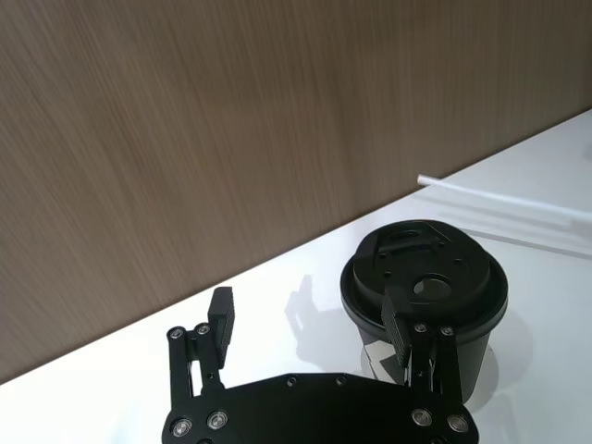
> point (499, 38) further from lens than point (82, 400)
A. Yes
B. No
A. Yes
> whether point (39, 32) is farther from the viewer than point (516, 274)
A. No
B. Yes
A. No
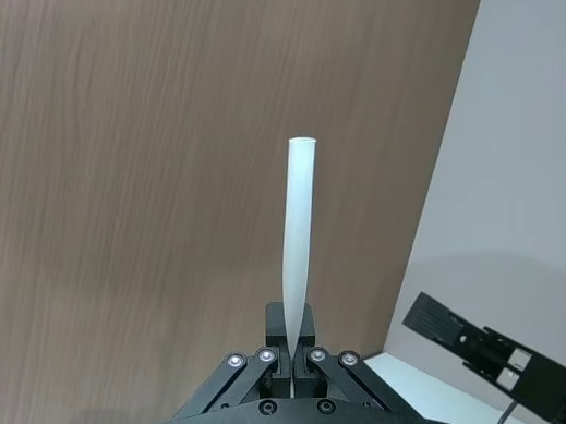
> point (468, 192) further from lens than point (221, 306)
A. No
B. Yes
B. Yes
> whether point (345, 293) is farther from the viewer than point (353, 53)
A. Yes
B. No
A. Yes
